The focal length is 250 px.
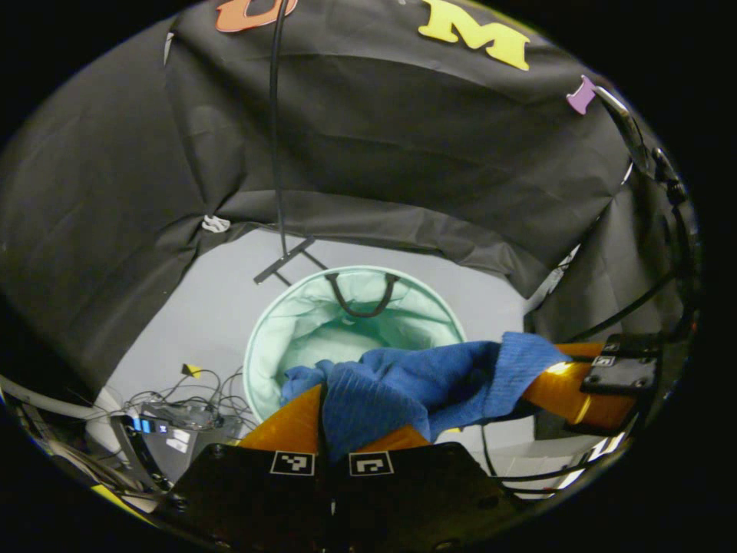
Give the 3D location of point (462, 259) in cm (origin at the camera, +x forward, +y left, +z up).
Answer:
(98.6, -40.0, 7.9)

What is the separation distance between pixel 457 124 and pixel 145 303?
4.220 ft

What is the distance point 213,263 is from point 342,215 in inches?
21.12

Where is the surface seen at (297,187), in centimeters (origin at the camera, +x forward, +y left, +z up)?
(80.3, 24.6, 36.5)

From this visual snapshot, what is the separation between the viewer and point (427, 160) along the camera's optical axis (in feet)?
2.196

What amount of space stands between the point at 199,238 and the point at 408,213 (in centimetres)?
82.5

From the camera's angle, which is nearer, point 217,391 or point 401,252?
point 217,391

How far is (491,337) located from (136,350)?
1433mm

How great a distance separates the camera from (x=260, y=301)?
77.3 centimetres

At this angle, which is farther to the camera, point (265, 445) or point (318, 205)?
point (318, 205)

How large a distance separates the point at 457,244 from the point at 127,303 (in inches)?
53.53

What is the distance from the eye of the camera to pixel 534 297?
1.026 m

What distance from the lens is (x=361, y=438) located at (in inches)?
3.43

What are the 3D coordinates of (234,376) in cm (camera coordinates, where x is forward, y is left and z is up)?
(62.8, 41.2, -36.1)

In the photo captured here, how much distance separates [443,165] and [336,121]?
13.94 inches

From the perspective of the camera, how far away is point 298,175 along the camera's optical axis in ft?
2.472

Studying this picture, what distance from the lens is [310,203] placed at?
2.766 feet

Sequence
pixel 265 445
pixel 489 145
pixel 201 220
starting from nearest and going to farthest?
pixel 265 445, pixel 489 145, pixel 201 220

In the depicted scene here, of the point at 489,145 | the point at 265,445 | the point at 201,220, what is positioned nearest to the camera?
the point at 265,445

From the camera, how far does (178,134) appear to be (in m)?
0.482

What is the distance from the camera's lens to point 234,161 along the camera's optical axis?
67.1 cm

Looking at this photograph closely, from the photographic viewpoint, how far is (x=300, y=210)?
851mm
